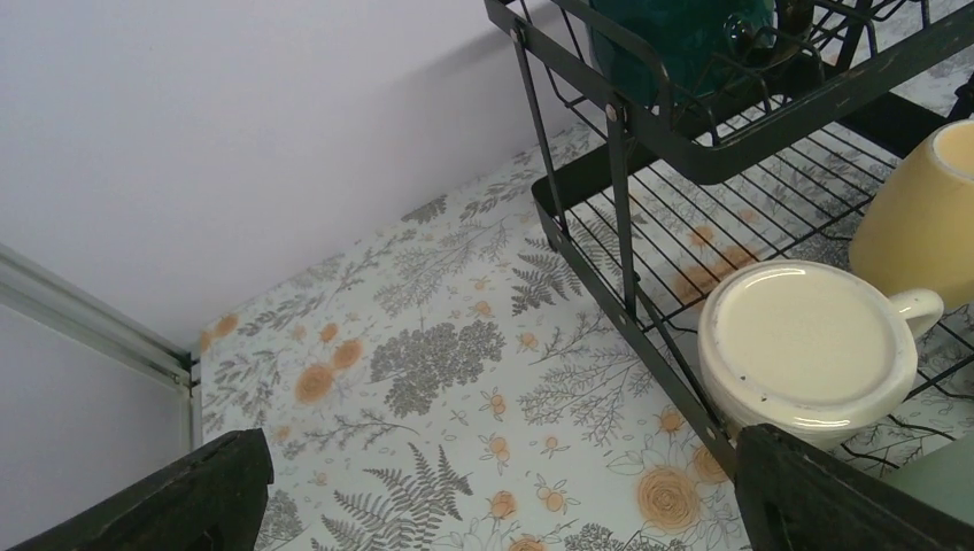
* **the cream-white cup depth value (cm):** 26.0
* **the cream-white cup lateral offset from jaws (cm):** 16.3 right
